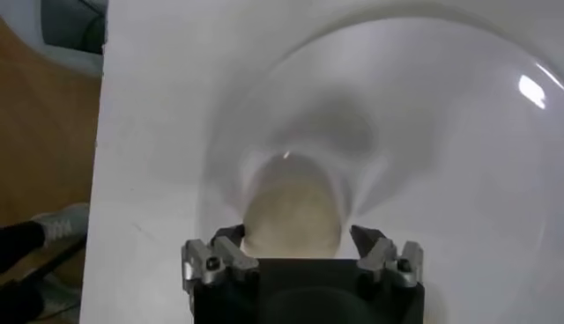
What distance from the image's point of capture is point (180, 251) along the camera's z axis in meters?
0.254

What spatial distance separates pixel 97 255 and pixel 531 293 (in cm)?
37.9

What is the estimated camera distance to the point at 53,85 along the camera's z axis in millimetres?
970

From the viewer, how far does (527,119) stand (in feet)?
0.717

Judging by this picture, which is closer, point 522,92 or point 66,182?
point 522,92

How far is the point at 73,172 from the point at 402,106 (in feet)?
3.814

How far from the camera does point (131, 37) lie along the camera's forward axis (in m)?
0.236

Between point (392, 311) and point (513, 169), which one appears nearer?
point (392, 311)

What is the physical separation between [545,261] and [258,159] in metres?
0.252

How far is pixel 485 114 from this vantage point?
0.223 meters

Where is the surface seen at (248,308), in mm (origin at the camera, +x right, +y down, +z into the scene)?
(-16, 64, 126)

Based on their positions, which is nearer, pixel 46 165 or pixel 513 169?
pixel 513 169

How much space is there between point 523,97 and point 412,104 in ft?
0.260

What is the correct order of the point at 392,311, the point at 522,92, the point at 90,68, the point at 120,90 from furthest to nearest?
1. the point at 90,68
2. the point at 120,90
3. the point at 522,92
4. the point at 392,311

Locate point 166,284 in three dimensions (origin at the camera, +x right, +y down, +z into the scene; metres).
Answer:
(-0.107, 0.109, 0.257)

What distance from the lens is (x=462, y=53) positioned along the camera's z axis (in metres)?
0.210

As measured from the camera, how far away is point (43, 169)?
3.351 ft

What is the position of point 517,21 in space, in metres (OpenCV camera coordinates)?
(0.182, -0.111, 0.224)

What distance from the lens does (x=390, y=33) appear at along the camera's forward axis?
206mm

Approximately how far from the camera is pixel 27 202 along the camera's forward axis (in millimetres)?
1046

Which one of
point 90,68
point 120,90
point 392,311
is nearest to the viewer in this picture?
point 392,311

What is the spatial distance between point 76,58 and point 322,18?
2.572 feet

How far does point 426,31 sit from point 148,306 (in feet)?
1.061
